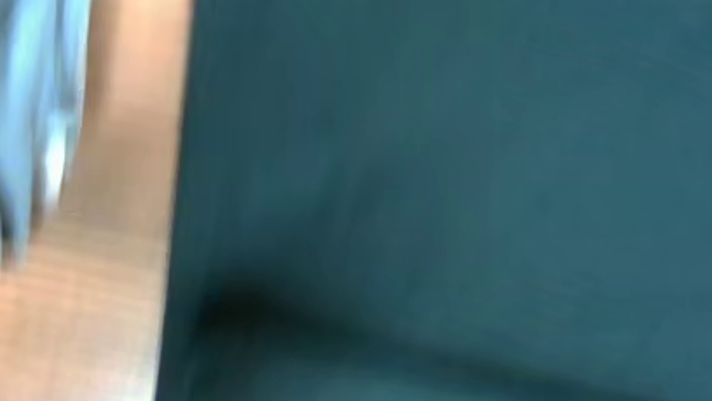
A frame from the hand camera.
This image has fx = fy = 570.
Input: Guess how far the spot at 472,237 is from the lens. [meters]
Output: 0.252 m
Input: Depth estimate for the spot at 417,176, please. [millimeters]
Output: 246 mm
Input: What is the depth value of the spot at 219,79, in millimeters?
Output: 232 mm
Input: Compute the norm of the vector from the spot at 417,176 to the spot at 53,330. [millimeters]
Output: 176 mm
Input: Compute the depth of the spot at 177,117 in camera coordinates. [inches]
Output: 9.1 in
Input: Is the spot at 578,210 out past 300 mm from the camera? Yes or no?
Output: no
